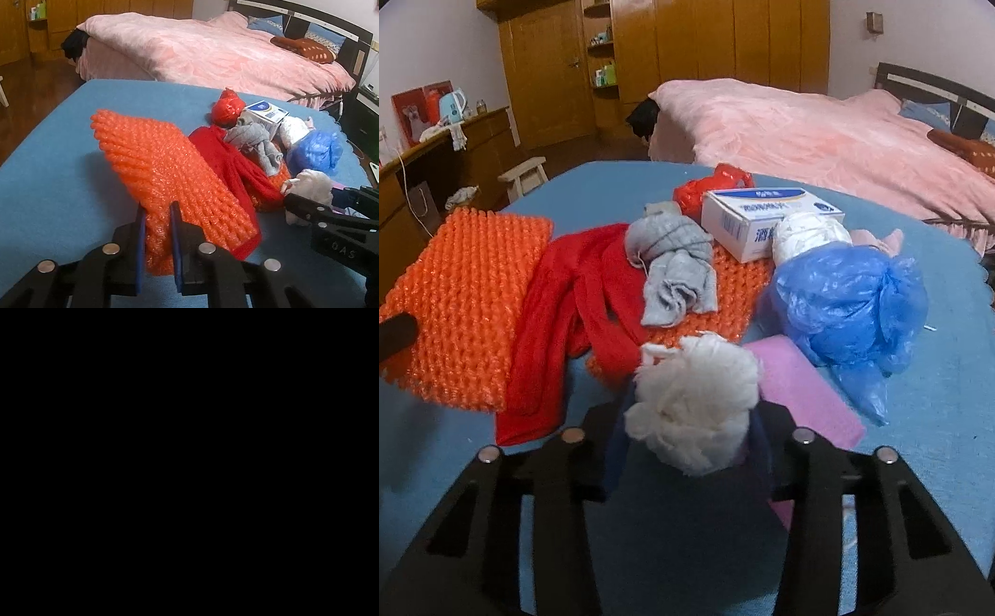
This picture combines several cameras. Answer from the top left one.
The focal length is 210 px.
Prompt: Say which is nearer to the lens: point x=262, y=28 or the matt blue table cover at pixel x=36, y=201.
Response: matt blue table cover at pixel x=36, y=201

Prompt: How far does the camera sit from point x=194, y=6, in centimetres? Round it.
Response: 296

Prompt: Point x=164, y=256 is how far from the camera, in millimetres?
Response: 104

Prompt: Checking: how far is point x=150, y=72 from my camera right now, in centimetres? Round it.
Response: 60

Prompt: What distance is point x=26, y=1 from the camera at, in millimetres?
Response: 1609

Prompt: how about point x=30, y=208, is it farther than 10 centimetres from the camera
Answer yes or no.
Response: yes

